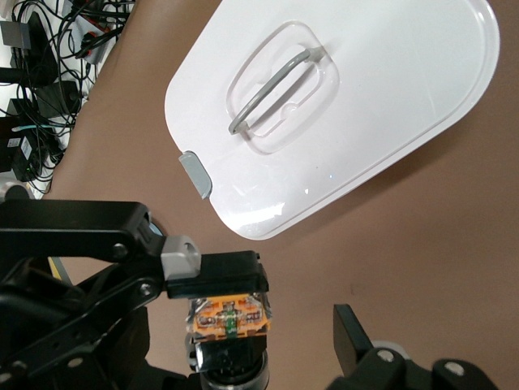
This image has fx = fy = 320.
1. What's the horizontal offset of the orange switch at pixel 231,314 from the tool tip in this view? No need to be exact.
1 cm to the left
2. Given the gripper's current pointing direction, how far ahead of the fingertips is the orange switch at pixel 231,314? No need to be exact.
About 5 cm
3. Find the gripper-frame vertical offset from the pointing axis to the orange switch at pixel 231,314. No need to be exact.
3 cm down
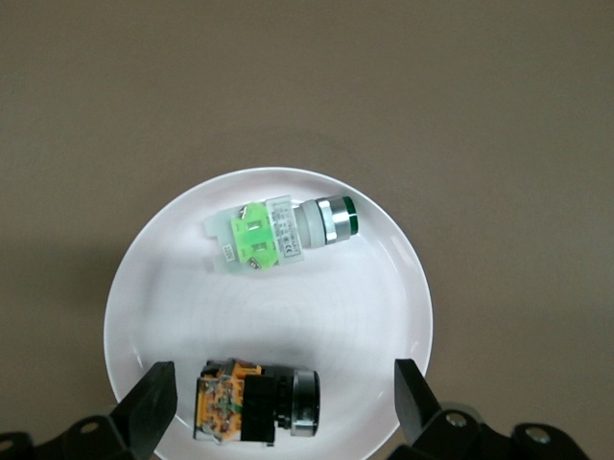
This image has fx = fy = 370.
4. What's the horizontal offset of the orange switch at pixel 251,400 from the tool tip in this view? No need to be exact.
2 cm to the left
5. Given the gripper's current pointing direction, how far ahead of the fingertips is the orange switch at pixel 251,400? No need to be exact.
About 3 cm
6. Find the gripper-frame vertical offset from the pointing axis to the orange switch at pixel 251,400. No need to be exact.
3 cm down
